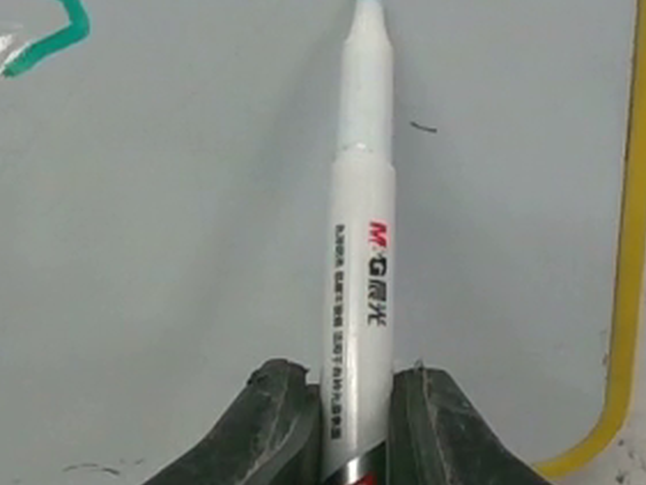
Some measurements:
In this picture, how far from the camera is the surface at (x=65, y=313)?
approximately 18.8 centimeters
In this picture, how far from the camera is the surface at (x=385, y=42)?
approximately 15.4 centimeters
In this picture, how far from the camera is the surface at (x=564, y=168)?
approximately 18.0 centimeters
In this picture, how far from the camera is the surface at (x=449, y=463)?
approximately 9.8 centimeters
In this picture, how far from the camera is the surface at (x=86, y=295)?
approximately 18.7 centimeters
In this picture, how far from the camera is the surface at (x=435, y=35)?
approximately 16.5 centimeters
